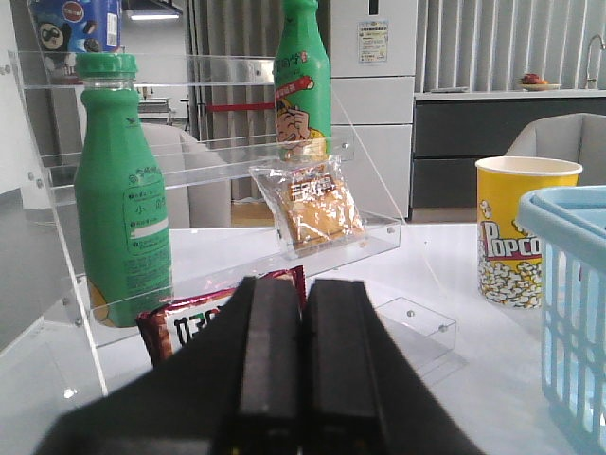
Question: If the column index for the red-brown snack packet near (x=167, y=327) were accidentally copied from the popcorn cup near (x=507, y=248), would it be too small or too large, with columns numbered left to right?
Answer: too large

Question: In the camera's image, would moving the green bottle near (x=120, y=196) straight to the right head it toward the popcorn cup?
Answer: yes

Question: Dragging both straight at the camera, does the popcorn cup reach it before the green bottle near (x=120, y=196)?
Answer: no

